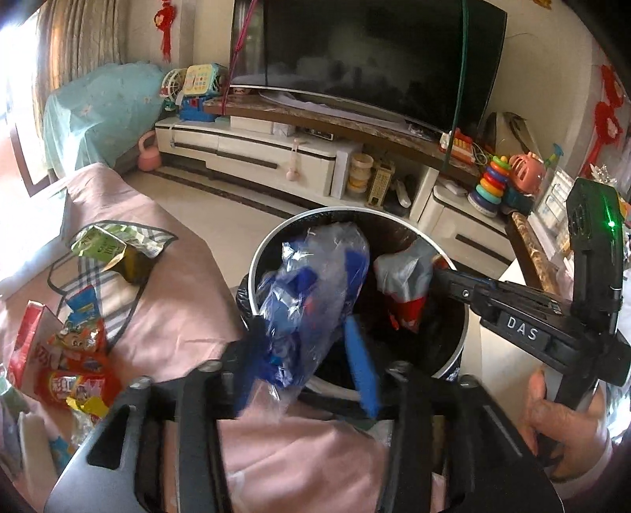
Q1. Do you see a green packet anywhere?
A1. Yes

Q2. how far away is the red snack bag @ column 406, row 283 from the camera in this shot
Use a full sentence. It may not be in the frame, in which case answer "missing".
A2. Along the camera's viewing axis, the red snack bag @ column 406, row 283 is 7.0 inches out.

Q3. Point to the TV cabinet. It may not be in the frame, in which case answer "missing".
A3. column 276, row 157

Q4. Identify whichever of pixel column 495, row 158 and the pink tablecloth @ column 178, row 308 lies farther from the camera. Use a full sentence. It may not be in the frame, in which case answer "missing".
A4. Between pixel column 495, row 158 and the pink tablecloth @ column 178, row 308, the greater distance from the camera belongs to pixel column 495, row 158.

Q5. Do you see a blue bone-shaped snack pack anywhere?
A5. No

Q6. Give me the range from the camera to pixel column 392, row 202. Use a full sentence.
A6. Seen from the camera, pixel column 392, row 202 lies at a depth of 39.9 inches.

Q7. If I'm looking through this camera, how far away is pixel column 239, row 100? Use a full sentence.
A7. The camera is separated from pixel column 239, row 100 by 38.5 inches.

